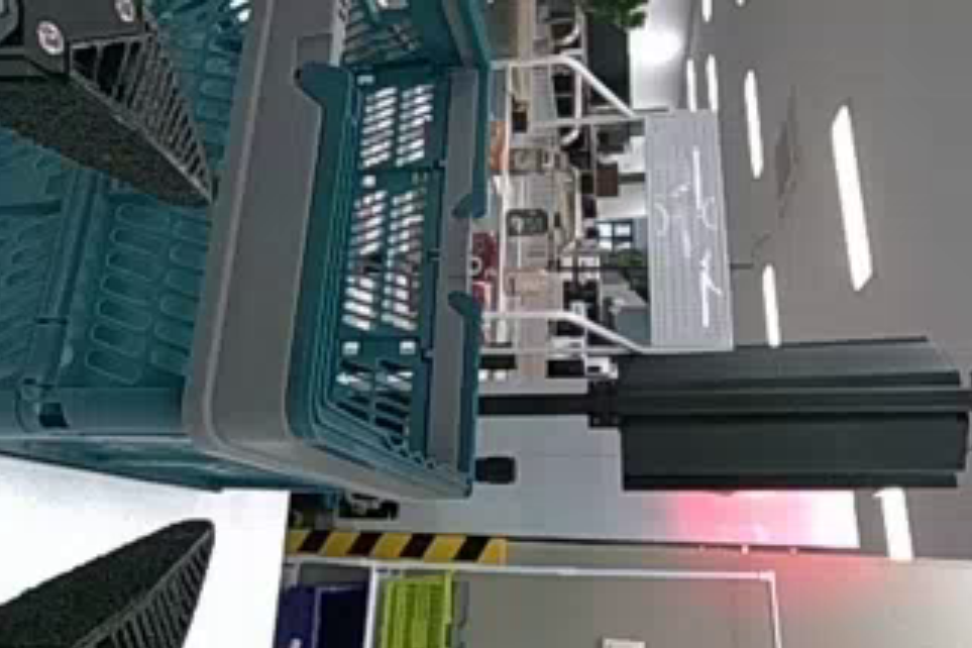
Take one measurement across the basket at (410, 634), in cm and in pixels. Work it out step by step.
Physical size ≈ 20.0 cm
Endpoints: (378, 633), (448, 637)
Apparent size = √((448 − 378)² + (637 − 633)²) = 70 px
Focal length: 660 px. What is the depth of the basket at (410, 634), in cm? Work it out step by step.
Distance = focal length × physical size ÷ apparent size = 660 × 20.0 ÷ 70 = 188.6 cm
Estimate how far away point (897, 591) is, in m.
1.897
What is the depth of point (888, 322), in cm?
363.8
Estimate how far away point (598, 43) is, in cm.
494.4
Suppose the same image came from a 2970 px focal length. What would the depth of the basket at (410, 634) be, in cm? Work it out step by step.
Distance = focal length × physical size ÷ apparent size = 2970 × 20.0 ÷ 70 = 848.6 cm
